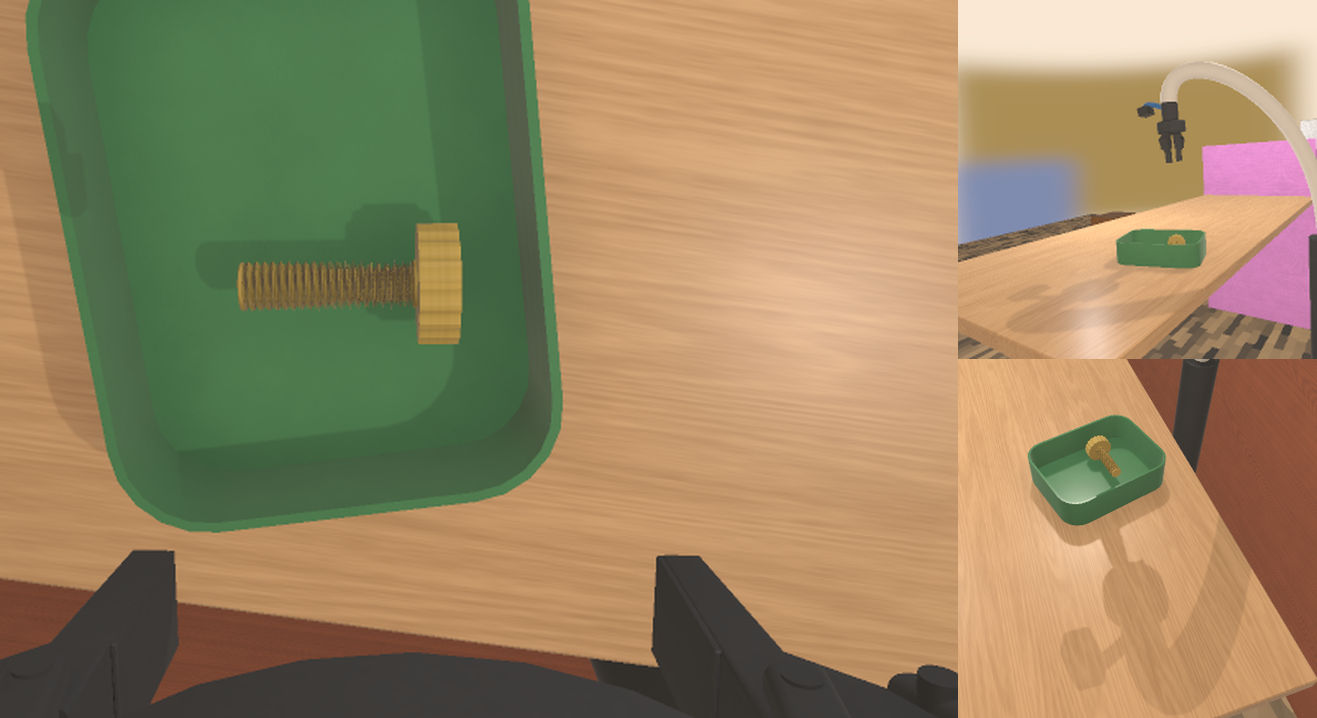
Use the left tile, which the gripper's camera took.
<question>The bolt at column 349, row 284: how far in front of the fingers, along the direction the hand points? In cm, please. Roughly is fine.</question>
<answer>Around 22cm to go.</answer>
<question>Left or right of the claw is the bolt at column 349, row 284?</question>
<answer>Left, judging by the image.</answer>
